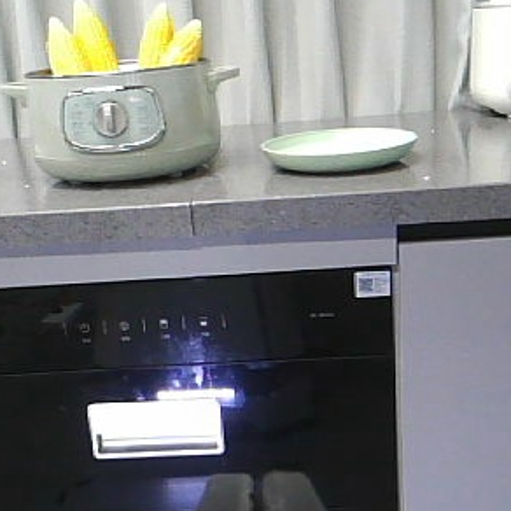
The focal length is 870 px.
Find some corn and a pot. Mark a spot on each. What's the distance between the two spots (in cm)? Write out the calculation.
Corn: at (160, 25), depth ~ 117.3 cm
Pot: at (132, 121), depth ~ 101.3 cm
Gap in the image plane ~ 16.8 cm
Depth gap = 117.3 - 101.3 = 16.0 cm
Straight-line distance = sqrt(gap in the image plane**2 + depth gap**2) = sqrt(16.8**2 + 16.0**2) = 23.2 cm
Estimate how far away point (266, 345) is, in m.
1.023
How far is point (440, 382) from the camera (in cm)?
102.5
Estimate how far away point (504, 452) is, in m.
1.054
